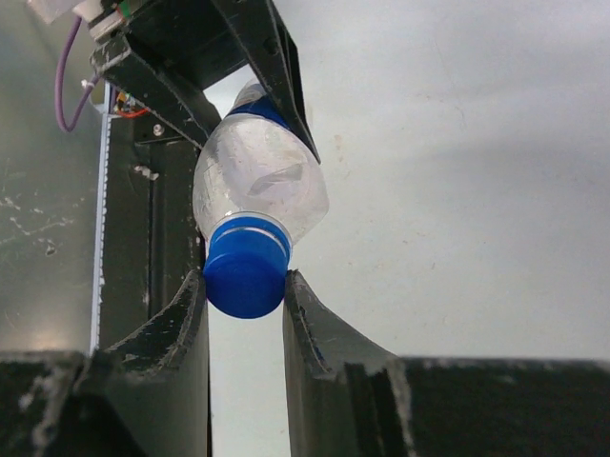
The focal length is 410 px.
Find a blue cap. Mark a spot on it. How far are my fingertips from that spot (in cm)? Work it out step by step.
Where the fingertips would meet: at (248, 278), depth ≈ 14.9 cm
Blue cap: at (251, 247), depth ≈ 13.6 cm
Ahead = object depth - fingertip depth = 13.6 - 14.9 = -1.3 cm
Right of the fingertips ≈ 0.1 cm
Down from the fingertips ≈ -1.2 cm
Total distance = sqrt(ahead^2 + right^2 + down^2) = sqrt((-1.3)^2 + 0.1^2 + (-1.2)^2) = 1.8 cm
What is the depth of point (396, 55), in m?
0.507
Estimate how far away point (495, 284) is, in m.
0.413
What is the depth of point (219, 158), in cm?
18.9
